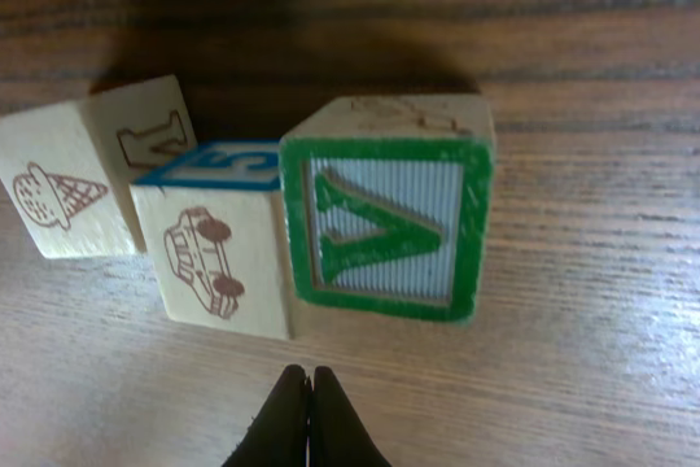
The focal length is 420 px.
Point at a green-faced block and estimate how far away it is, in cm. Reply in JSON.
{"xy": [389, 156], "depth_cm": 5.7}
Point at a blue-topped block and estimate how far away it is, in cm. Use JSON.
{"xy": [224, 164], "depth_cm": 8.2}
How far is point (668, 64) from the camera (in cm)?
6.7
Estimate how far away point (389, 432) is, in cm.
12.8
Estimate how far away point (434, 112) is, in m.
0.067
